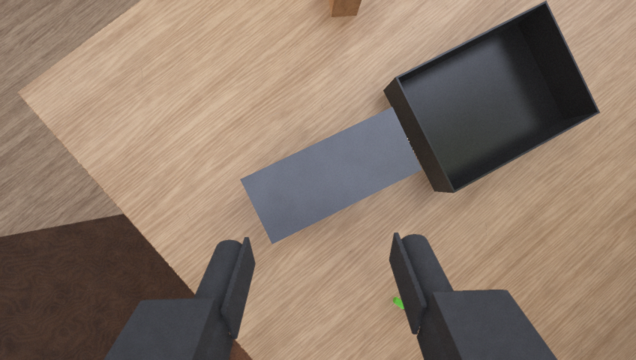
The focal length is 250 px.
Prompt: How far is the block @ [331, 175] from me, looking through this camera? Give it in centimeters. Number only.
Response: 21.2

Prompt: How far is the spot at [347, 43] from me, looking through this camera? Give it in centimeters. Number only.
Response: 28.1

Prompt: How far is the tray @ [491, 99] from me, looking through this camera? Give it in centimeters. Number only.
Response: 29.0

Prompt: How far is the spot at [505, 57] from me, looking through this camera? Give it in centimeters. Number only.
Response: 29.1

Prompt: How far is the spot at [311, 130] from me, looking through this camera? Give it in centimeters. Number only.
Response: 27.8

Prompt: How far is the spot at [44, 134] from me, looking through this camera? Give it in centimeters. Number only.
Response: 83.5

